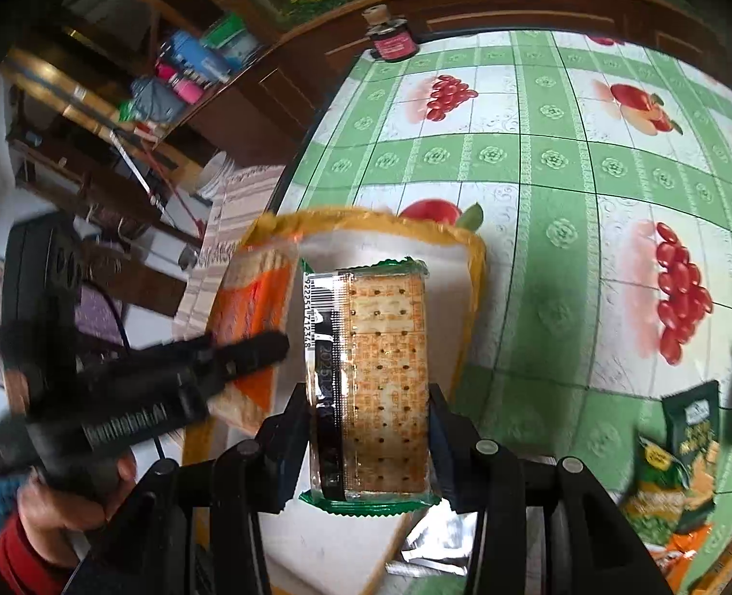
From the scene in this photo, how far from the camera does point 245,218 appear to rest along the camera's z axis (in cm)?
66.1

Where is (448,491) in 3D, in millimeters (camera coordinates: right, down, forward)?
(23, 54, 69)

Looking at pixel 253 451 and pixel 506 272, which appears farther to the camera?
pixel 506 272

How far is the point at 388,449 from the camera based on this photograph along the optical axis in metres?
0.10

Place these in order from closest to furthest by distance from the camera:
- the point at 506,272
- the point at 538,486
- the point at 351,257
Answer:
the point at 538,486, the point at 506,272, the point at 351,257

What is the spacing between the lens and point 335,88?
1.060ft

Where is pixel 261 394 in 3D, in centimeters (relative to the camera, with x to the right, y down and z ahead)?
(-5.6, 5.1, 14.5)

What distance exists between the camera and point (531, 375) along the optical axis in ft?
0.49

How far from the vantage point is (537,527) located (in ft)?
0.35

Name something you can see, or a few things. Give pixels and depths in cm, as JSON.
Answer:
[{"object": "green-edged cracker packet", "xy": [370, 383], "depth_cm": 10.2}]

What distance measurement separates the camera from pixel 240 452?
0.07 meters

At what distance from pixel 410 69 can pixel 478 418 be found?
39.0cm

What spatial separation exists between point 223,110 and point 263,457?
4.595 feet

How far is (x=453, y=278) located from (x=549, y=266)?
0.211 feet

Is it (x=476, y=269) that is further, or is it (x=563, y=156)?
(x=563, y=156)

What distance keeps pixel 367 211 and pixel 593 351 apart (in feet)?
0.55

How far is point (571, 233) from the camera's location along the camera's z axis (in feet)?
0.52

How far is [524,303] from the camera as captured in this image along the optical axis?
0.16 meters
